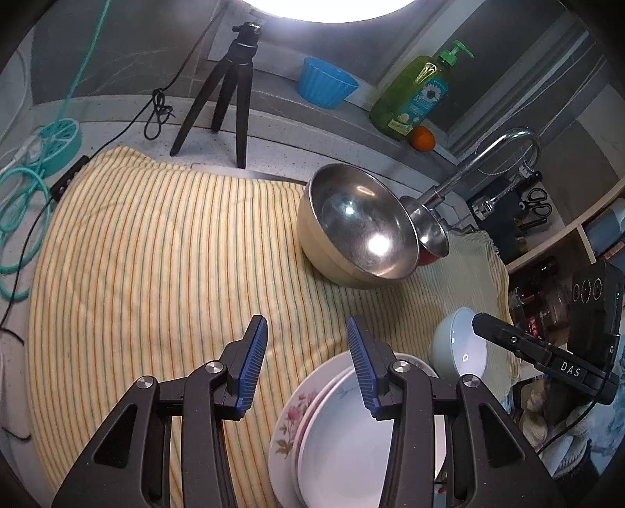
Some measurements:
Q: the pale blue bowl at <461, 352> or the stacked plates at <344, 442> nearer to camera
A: That's the stacked plates.
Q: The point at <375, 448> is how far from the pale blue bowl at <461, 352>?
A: Estimated: 8.0 inches.
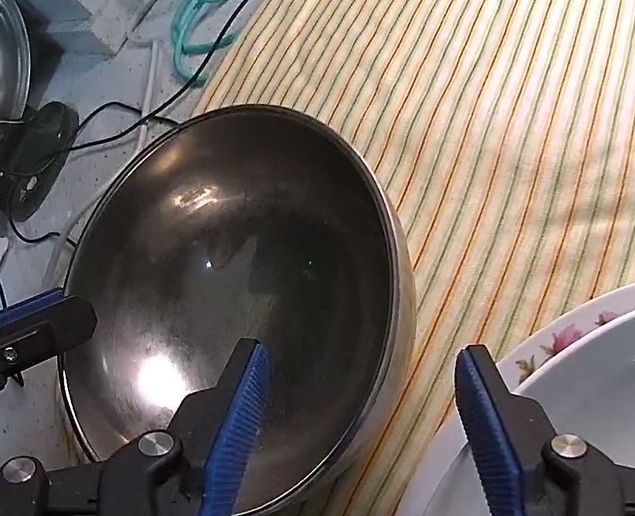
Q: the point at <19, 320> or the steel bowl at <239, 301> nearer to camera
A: That's the point at <19, 320>.
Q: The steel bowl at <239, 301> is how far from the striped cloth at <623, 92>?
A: Estimated: 7.6 inches.
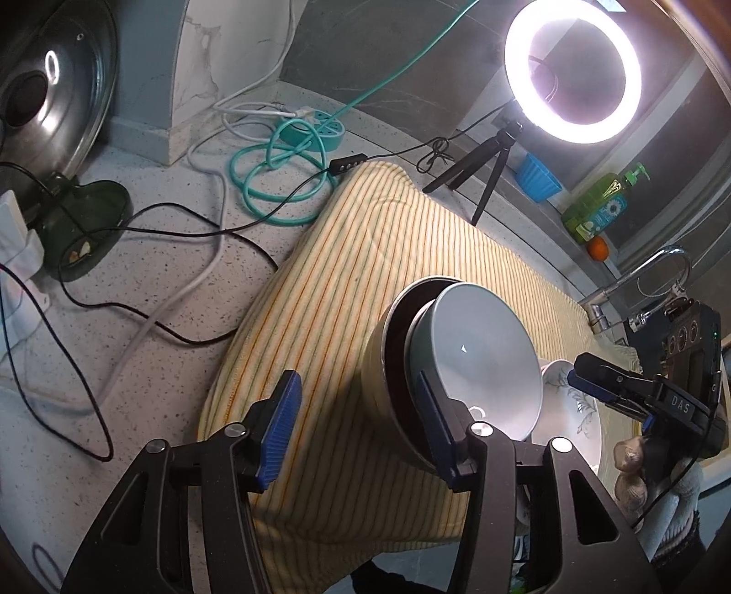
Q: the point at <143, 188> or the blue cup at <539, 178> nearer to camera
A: That's the point at <143, 188>.
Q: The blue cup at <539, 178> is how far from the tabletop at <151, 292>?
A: Estimated: 26.2 inches.
